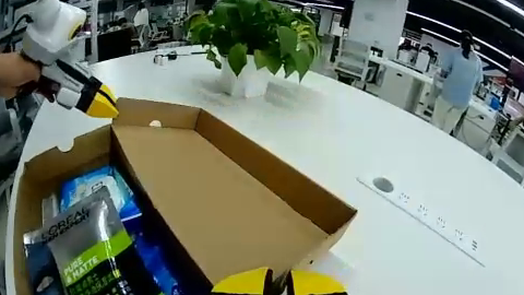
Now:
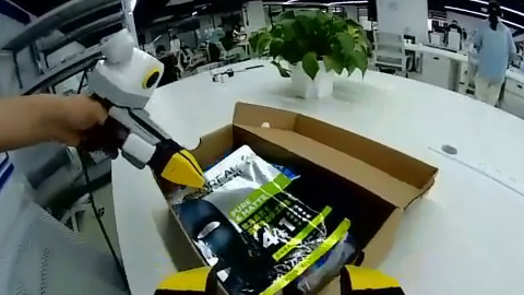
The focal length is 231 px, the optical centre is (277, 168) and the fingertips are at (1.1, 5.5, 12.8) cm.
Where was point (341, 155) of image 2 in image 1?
[237, 171]
